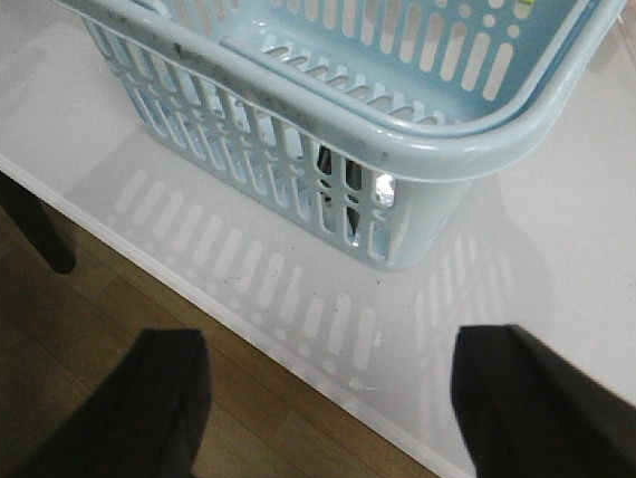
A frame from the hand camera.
**Estimate depth: the spot at pixel (471, 48). A rough figure will do. Use a full sentence.**
The spot at pixel (471, 48) lies at roughly 41 centimetres from the camera.

**Checking: how far is the spot at pixel (333, 465) from my camera right now? A rough figure will do. Use a full sentence.**
The camera sees the spot at pixel (333, 465) at a depth of 105 centimetres.

**How far does the spot at pixel (141, 381) lie from the point of view of this shot? A rough figure will do. Use a full sentence.**
The estimated depth of the spot at pixel (141, 381) from the camera is 9 centimetres.

**What distance separates the spot at pixel (364, 390) from the camera? A rough figure will do. Use a full sentence.**
The range from the camera to the spot at pixel (364, 390) is 36 centimetres.

**Could you check if the spot at pixel (308, 53) is closer to the camera than 69 centimetres? (yes/no)**
Yes

**What distance separates the spot at pixel (232, 469) from the camera? A rough figure will do. Use a full sentence.**
Measured from the camera, the spot at pixel (232, 469) is 105 centimetres away.

**distance camera the spot at pixel (485, 448)
A rough figure will do. Use a full sentence.**
Judging by eye, the spot at pixel (485, 448) is 9 centimetres from the camera.

